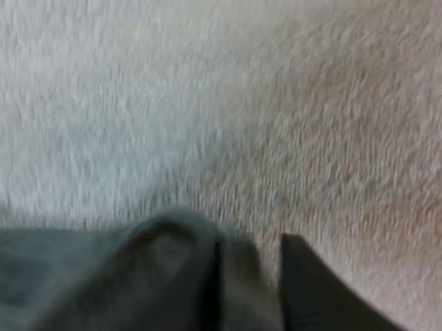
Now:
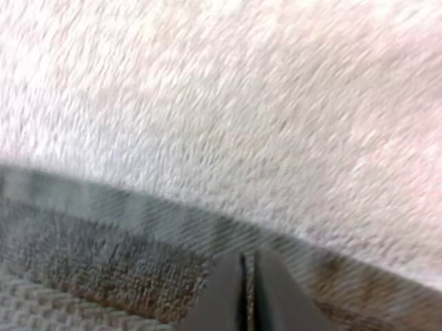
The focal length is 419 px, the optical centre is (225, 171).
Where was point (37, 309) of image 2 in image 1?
out of view
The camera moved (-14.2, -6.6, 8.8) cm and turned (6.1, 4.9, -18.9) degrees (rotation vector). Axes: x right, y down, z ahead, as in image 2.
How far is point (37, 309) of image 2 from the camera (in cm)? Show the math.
Match in image 1: out of view, so can't triangulate
Depth ≈ 16.9 cm
